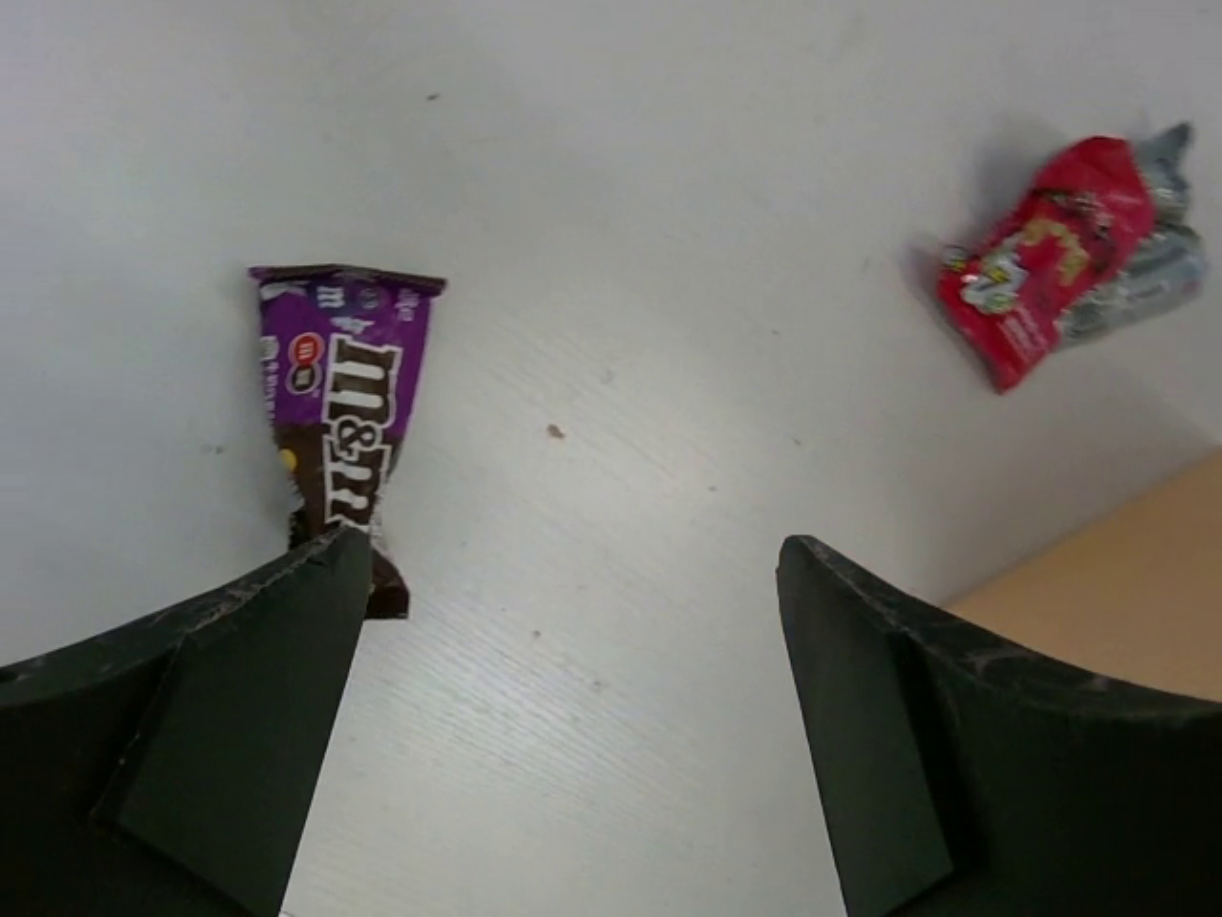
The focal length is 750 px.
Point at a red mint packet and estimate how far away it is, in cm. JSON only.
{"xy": [1083, 214], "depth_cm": 31.9}
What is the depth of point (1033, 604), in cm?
32.8
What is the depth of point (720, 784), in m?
0.327
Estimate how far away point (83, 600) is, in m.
0.248
